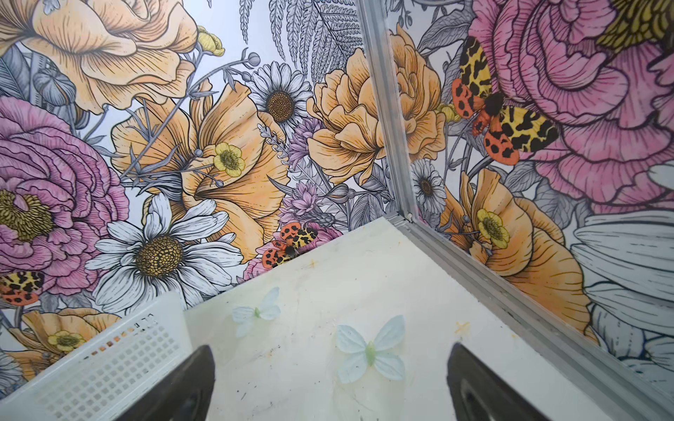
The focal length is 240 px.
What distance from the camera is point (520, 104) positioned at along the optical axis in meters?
0.264

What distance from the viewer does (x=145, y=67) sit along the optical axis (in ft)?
1.301

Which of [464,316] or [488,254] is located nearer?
[464,316]

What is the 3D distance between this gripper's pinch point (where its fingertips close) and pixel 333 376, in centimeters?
26.0

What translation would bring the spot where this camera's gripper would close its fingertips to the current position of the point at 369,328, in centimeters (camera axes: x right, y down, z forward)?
(5.9, 9.7, 25.8)

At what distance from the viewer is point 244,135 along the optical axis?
0.471m

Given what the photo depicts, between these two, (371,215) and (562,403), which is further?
(371,215)

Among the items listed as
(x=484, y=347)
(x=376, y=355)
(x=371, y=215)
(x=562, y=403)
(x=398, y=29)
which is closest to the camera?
(x=562, y=403)

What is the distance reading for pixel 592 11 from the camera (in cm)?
18.7

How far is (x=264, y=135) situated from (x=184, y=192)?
0.195 metres

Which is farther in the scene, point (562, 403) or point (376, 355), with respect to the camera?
point (376, 355)

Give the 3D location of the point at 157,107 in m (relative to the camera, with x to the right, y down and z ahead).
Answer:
(-0.307, -0.193, 0.419)

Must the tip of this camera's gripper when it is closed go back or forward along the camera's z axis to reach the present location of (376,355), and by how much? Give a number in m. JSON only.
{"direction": "forward", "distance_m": 0.222}

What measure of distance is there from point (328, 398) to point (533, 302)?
323mm

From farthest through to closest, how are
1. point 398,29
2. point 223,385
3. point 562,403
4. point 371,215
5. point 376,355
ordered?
point 371,215, point 398,29, point 223,385, point 376,355, point 562,403

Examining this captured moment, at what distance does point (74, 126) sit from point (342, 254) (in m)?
0.524

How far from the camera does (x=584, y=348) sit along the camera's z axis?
0.933 ft

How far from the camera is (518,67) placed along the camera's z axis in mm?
252

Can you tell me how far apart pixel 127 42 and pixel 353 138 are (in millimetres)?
417

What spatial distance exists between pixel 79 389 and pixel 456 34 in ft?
2.373

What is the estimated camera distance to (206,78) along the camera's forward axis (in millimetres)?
422

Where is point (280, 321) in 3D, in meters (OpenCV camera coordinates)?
(-0.089, 0.165, 0.422)

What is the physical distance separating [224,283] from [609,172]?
0.656m

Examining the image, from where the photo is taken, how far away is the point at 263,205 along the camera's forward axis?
533 millimetres

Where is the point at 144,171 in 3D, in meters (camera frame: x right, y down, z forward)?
(-0.355, -0.093, 0.450)

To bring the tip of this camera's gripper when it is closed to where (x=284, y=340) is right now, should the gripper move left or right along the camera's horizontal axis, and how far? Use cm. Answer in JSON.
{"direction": "left", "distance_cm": 7.3}

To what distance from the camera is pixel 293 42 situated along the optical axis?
0.434 m
